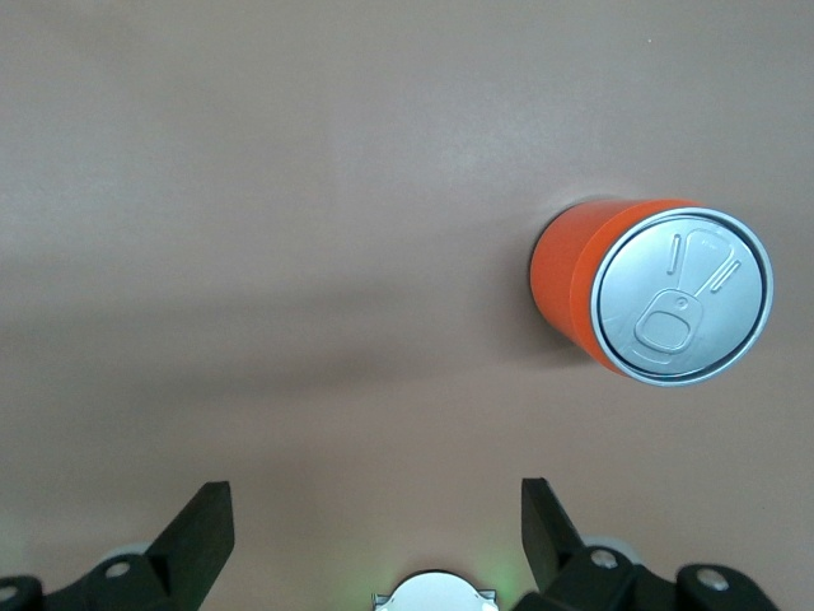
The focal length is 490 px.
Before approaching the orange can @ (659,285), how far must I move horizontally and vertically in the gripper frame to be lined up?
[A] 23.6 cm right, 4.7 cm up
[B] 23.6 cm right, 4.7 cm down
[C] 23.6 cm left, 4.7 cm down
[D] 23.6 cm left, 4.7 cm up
A

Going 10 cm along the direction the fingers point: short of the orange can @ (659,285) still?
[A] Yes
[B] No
A

